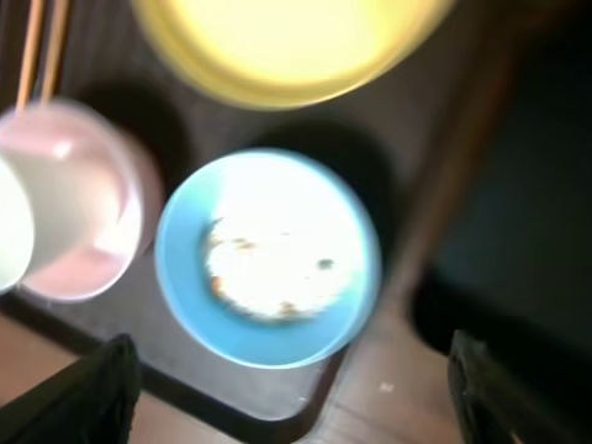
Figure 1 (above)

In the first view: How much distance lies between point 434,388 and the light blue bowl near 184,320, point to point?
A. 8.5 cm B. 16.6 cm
B. 16.6 cm
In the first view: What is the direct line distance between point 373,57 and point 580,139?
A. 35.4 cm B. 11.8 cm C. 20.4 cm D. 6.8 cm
B. 11.8 cm
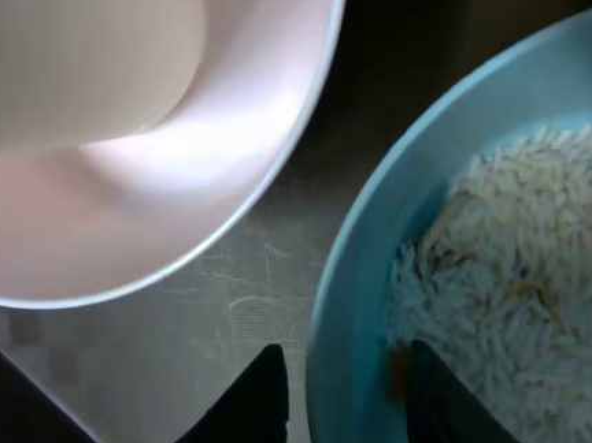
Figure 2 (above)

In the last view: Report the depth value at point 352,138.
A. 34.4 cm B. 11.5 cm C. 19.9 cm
B. 11.5 cm
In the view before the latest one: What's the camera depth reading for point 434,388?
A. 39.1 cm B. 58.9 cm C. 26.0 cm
C. 26.0 cm
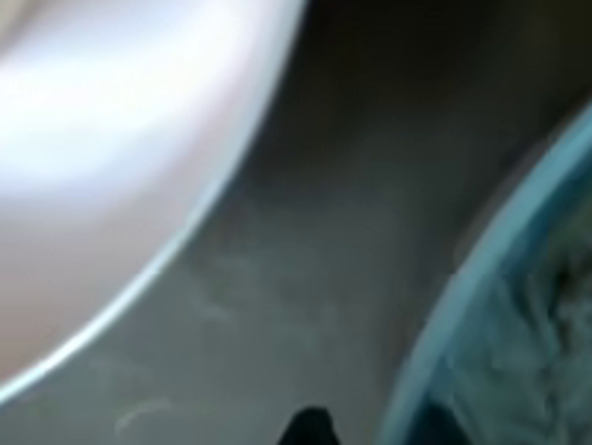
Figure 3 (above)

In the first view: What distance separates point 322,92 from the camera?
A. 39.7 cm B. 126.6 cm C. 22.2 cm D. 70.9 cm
C. 22.2 cm
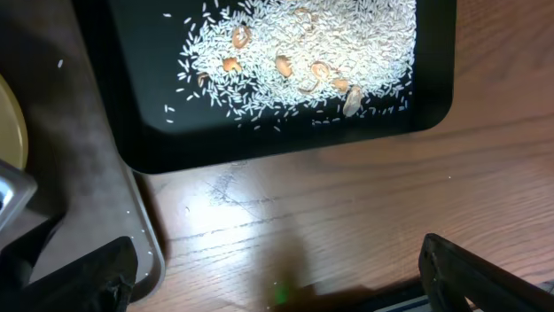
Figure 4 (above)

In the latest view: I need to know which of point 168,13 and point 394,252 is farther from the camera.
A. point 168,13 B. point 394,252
B. point 394,252
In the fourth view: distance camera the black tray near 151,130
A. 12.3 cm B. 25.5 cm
B. 25.5 cm
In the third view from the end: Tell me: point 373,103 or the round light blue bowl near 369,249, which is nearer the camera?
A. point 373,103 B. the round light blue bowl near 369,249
B. the round light blue bowl near 369,249
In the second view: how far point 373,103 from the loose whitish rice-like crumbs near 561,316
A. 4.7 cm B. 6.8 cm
B. 6.8 cm
